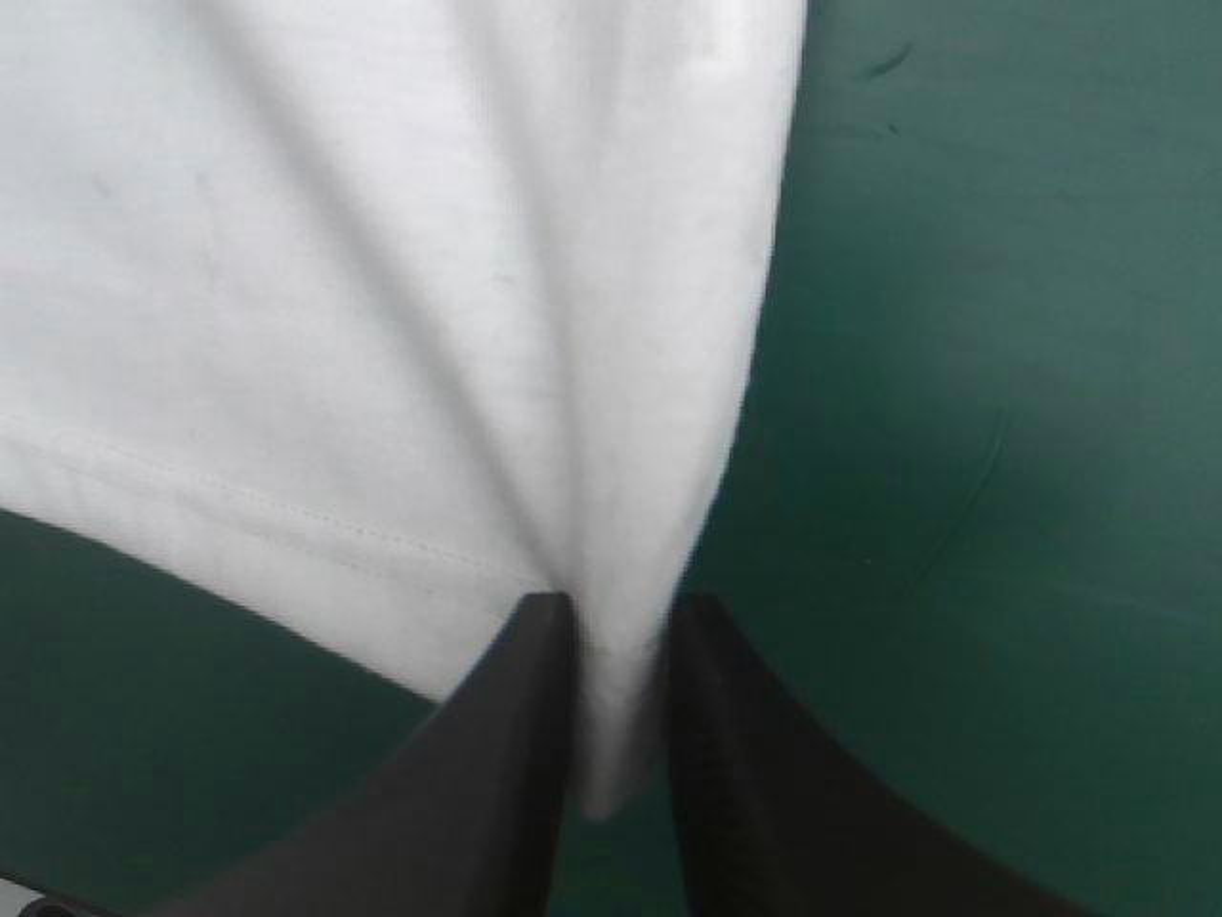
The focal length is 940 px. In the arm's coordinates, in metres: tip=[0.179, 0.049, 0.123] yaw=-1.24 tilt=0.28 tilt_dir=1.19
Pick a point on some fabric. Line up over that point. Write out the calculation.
Fabric: at (384, 287)
Spot straight below the gripper: (671, 550)
Offset right in the image ≈ -0.052 m
Offset up in the image ≈ 0.044 m
Image right, in the arm's axes = (cos(yaw), sin(yaw)) = (cos(-1.24), sin(-1.24)) = (0.325, -0.946)
Image up, in the arm's axes = (-sin(yaw), cos(yaw)) = (0.946, 0.325)
Move = offset right * image right + offset up * image up = -0.052 * (0.325, -0.946) + 0.044 * (0.946, 0.325) = (0.025, 0.063) m
New position = tip + move = (0.179, 0.049) + (0.025, 0.063) = (0.204, 0.112) m
Length of the move = sqrt(0.025^2 + 0.063^2) = 0.068 m
Lined up already (within 0.02 m)? 0.068 >= 0.02, so no
